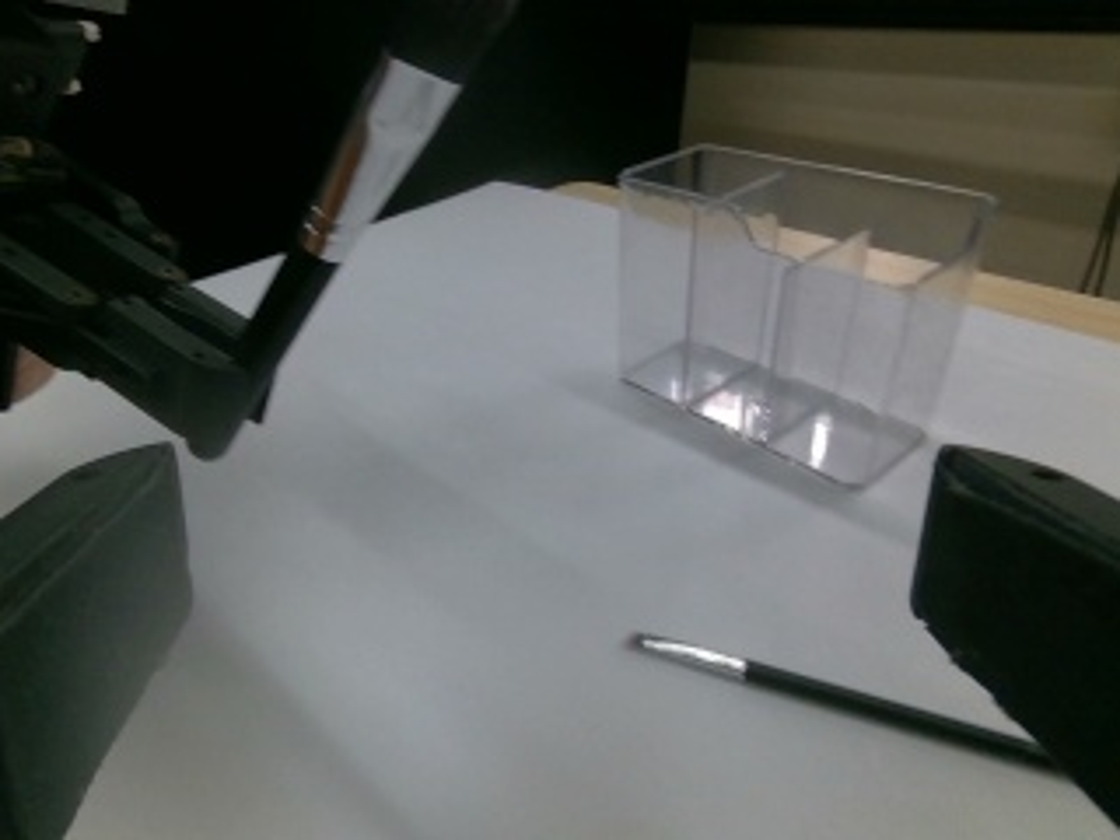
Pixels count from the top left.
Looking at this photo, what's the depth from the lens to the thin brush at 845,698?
Approximately 21.5 cm.
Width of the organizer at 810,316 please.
Roughly 13.2 cm.
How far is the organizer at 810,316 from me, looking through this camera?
Close to 27.2 cm.
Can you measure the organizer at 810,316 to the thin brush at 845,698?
13.0 cm or so.
